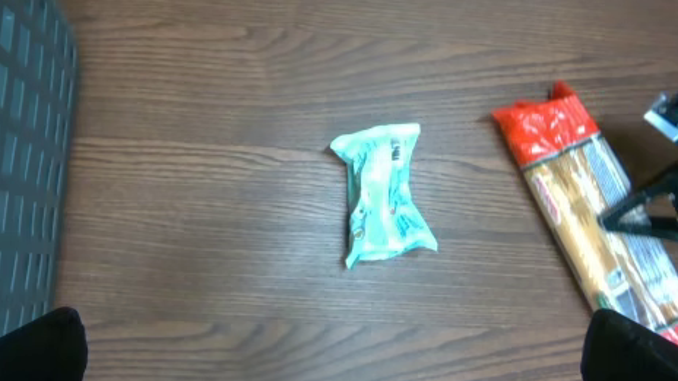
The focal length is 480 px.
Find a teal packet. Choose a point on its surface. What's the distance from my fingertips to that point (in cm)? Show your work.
Where the fingertips would meet: pixel (323, 335), depth ≈ 9.5 cm
Teal packet: pixel (390, 231), depth ≈ 42.4 cm
Forward = object depth - fingertip depth = 42.4 - 9.5 = 32.9 cm
Right of the fingertips ≈ 5.7 cm
Down from the fingertips ≈ 2.3 cm
Total distance = √(forward² + right² + down²) = √(32.9² + 5.7² + 2.3²) = 33.5 cm
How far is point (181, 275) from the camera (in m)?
0.421
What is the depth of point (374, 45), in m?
0.485
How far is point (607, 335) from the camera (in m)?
0.084
